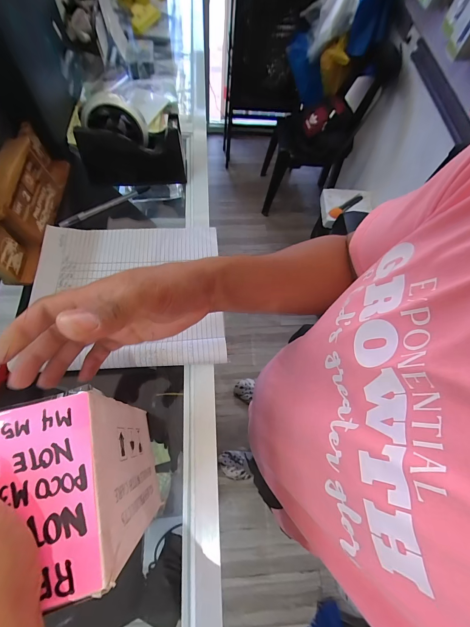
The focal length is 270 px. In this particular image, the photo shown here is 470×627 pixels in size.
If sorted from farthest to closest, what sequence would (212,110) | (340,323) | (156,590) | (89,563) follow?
(212,110), (156,590), (340,323), (89,563)

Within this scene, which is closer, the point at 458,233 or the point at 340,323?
the point at 458,233

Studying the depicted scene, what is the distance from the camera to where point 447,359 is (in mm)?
160

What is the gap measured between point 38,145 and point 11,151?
0.202ft

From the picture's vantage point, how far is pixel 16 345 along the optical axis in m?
0.185

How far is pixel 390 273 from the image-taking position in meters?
0.224

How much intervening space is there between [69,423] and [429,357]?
8.38 inches

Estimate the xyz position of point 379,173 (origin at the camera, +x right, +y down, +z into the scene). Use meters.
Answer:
(0.724, -0.710, 1.455)

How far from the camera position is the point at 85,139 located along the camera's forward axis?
0.383 meters

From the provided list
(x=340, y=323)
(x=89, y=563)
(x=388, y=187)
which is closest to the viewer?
(x=89, y=563)

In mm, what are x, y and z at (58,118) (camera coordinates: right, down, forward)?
(-275, -300, 417)

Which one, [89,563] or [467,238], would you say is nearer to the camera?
[89,563]

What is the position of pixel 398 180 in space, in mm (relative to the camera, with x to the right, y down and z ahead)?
(798, -653, 1417)

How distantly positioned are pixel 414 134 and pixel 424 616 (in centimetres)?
163.9

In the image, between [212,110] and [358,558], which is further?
[212,110]

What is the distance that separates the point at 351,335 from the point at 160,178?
1.259 ft

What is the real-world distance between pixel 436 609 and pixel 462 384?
0.116 m

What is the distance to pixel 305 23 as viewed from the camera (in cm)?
138.5

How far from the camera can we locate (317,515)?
23.6cm

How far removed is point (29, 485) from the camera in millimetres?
135

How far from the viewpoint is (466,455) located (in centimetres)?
14.3

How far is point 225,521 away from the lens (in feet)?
3.755

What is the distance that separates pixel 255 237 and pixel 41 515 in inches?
69.21
